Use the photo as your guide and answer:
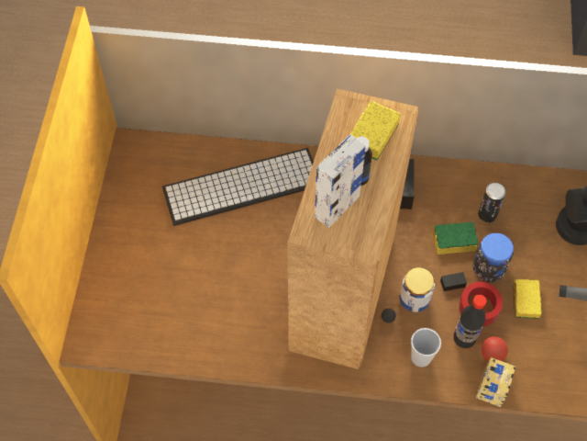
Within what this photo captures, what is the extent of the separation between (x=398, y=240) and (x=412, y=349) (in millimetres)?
363

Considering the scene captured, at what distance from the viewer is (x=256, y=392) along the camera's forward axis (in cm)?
330.3

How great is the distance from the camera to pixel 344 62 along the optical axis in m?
2.460

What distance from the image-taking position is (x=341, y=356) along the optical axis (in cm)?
238.9

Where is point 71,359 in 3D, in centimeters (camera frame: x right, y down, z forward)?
(-57.1, 35.7, 244.7)

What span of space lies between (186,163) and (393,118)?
0.871 m

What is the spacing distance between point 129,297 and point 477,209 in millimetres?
988

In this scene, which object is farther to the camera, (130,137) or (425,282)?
(130,137)

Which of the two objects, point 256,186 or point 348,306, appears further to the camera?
point 256,186

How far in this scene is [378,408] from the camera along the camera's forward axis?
3.276 metres

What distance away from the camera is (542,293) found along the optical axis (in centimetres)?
254.0

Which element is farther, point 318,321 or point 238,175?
point 238,175

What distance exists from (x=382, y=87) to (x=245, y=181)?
1.543 ft

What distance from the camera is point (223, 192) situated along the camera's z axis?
2677 millimetres

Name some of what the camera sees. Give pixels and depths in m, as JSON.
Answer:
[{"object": "bottle", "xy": [470, 323], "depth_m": 2.338}]

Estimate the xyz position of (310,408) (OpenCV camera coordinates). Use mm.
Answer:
(58, 645, 3276)

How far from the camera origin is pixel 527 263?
8.480 ft

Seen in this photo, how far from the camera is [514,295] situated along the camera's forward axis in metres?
2.532
